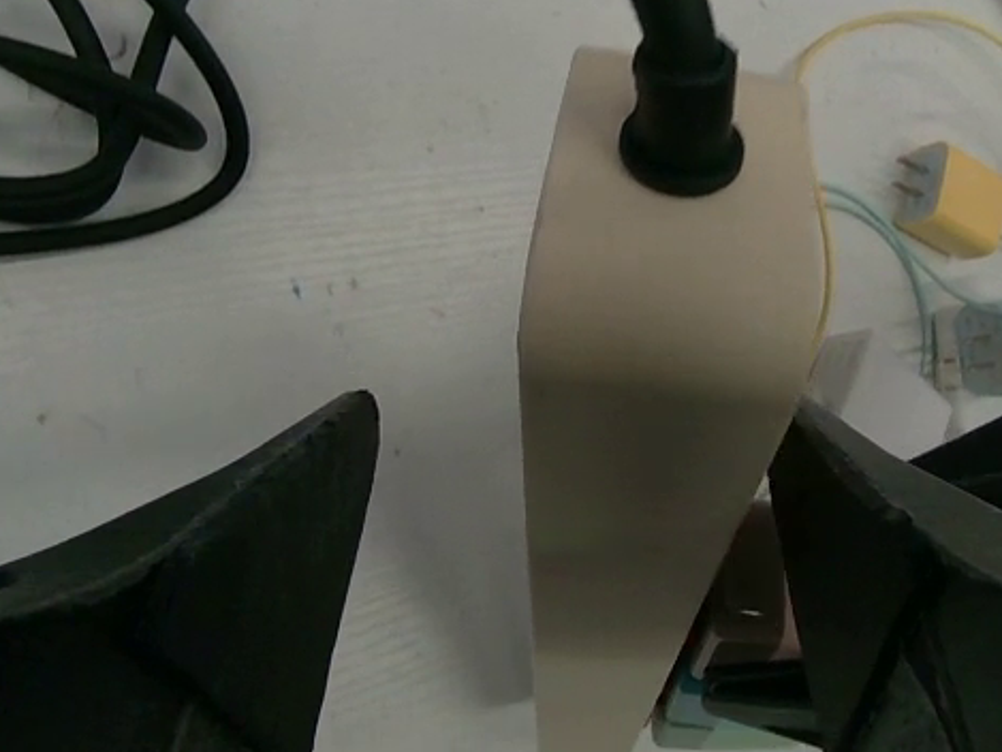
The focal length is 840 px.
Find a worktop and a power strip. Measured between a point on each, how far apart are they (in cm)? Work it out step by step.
Worktop: at (392, 20), depth: about 29.4 cm
Power strip: at (659, 295), depth: about 8.5 cm
Gap across the image: about 12.2 cm
Depth gap = 29.4 - 8.5 = 20.9 cm
Straight-line distance = sqrt(gap across the image^2 + depth gap^2) = sqrt(12.2^2 + 20.9^2) = 24.2 cm
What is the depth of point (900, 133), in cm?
40.2
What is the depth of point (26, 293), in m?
0.237
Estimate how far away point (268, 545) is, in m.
0.098
